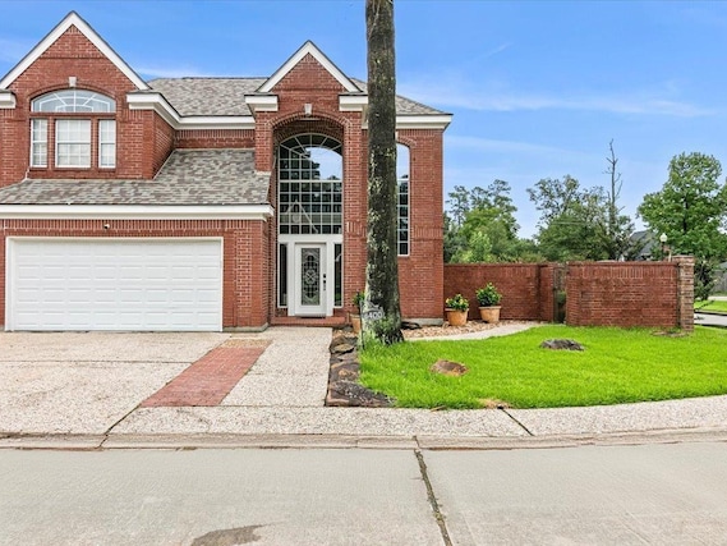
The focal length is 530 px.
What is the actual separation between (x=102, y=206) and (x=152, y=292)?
2485 millimetres

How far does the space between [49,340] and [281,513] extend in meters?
10.7

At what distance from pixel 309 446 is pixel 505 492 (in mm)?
1988

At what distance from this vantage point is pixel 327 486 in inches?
166

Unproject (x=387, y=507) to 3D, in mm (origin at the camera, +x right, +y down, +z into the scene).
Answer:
(174, 1686, 3852)

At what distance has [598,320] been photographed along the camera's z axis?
14.5 m

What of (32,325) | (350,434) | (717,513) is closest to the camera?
(717,513)

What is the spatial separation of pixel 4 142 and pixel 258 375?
12.0 m

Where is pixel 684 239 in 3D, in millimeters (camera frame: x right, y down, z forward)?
(26698, -2769, 44829)

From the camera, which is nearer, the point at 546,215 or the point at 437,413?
the point at 437,413

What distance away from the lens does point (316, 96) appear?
15.2 metres

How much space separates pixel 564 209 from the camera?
62.9 m

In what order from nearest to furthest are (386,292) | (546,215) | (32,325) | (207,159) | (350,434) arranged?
1. (350,434)
2. (386,292)
3. (32,325)
4. (207,159)
5. (546,215)

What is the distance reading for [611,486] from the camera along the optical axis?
13.9 feet

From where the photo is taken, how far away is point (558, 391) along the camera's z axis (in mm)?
7125

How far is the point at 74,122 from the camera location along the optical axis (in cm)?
1519

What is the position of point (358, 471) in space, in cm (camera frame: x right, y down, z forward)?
(-4, 169, 457)

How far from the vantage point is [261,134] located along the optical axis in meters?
15.3

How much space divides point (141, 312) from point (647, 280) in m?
13.4

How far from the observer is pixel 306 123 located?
16087 mm

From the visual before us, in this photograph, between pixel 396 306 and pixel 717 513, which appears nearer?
pixel 717 513

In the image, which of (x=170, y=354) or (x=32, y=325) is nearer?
(x=170, y=354)

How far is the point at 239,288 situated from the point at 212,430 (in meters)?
8.38
